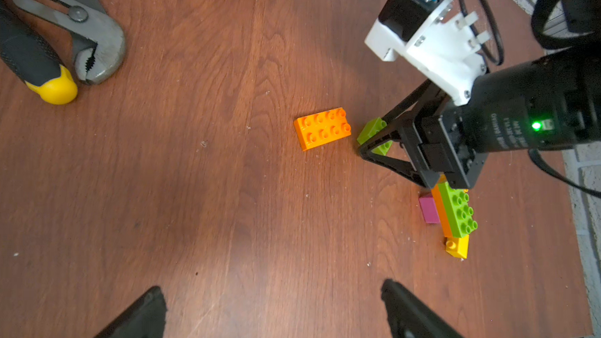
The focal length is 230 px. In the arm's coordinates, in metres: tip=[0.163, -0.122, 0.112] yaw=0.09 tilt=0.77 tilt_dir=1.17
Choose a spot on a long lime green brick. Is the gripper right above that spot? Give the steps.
Long lime green brick: pixel (457, 211)
Where the gripper would land: (222, 250)
Gap right in the image ≈ 0.287 m
Gap up in the image ≈ 0.029 m
Image right, in the arm's axes = (cos(yaw), sin(yaw)) = (cos(0.09), sin(0.09)) = (0.996, 0.090)
Image up, in the arm's axes = (-sin(yaw), cos(yaw)) = (-0.090, 0.996)
Move = gap right × image right + gap up × image up = 0.287 × (0.996, 0.090) + 0.029 × (-0.090, 0.996) = (0.283, 0.055) m
Target = tip + move = (0.163, -0.122) + (0.283, 0.055) = (0.446, -0.067) m
Distance to move = √(0.283² + 0.055²) = 0.288 m
Lined up (within 0.02 m)? 0.288 ≥ 0.02, so no
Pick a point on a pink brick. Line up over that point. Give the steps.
Pink brick: pixel (428, 210)
Where the gripper would land: (222, 250)
Gap right in the image ≈ 0.264 m
Gap up in the image ≈ 0.030 m
Image right, in the arm's axes = (cos(yaw), sin(yaw)) = (cos(0.09), sin(0.09)) = (0.996, 0.090)
Image up, in the arm's axes = (-sin(yaw), cos(yaw)) = (-0.090, 0.996)
Move = gap right × image right + gap up × image up = 0.264 × (0.996, 0.090) + 0.030 × (-0.090, 0.996) = (0.260, 0.054) m
Target = tip + move = (0.163, -0.122) + (0.260, 0.054) = (0.423, -0.068) m
Distance to move = √(0.260² + 0.054²) = 0.266 m
Lined up before moving (within 0.02 m)? 0.266 ≥ 0.02, so no
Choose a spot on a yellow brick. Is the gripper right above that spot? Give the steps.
Yellow brick: pixel (457, 247)
Where the gripper would land: (222, 250)
Gap right in the image ≈ 0.303 m
Gap up in the image ≈ -0.014 m
Image right, in the arm's axes = (cos(yaw), sin(yaw)) = (cos(0.09), sin(0.09)) = (0.996, 0.090)
Image up, in the arm's axes = (-sin(yaw), cos(yaw)) = (-0.090, 0.996)
Move = gap right × image right + gap up × image up = 0.303 × (0.996, 0.090) + (-0.014) × (-0.090, 0.996) = (0.303, 0.013) m
Target = tip + move = (0.163, -0.122) + (0.303, 0.013) = (0.466, -0.109) m
Distance to move = √(0.303² + 0.013²) = 0.303 m
Lined up (within 0.02 m)? 0.303 ≥ 0.02, so no
